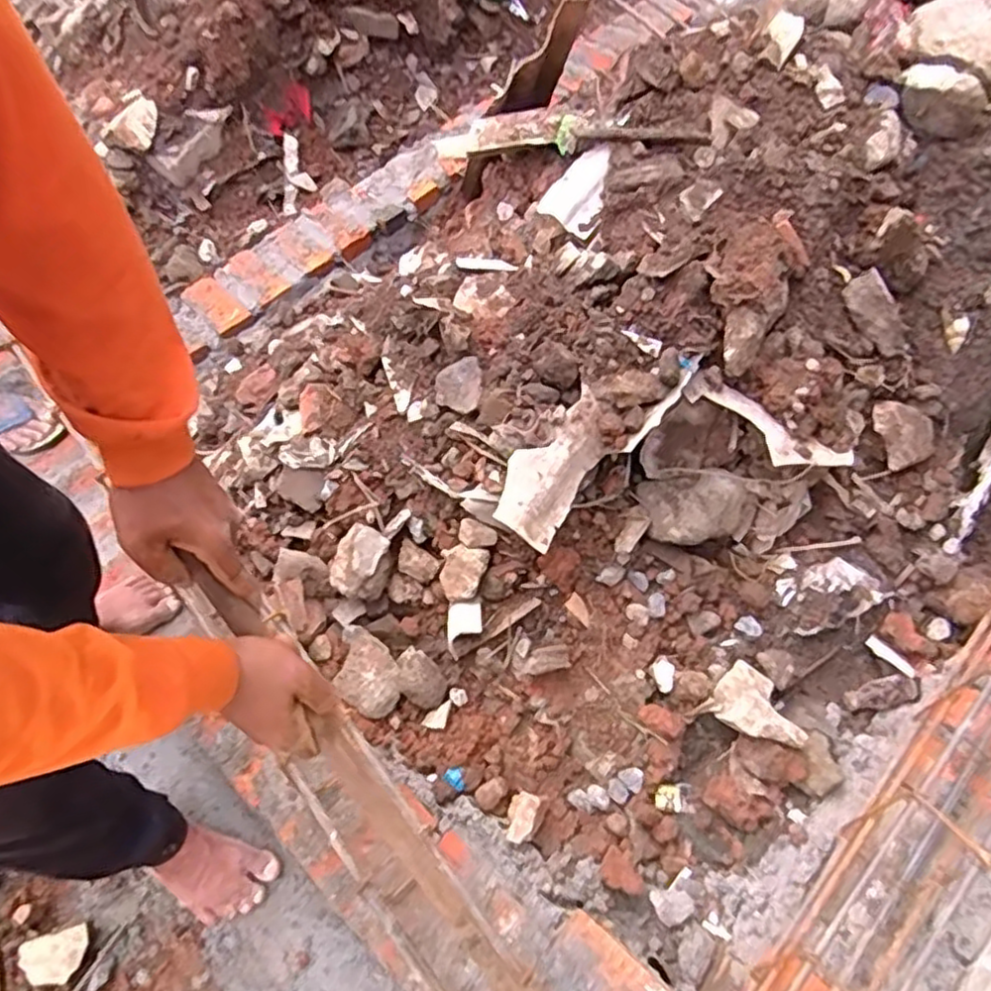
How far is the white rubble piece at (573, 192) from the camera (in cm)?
107.5
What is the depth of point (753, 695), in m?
0.959
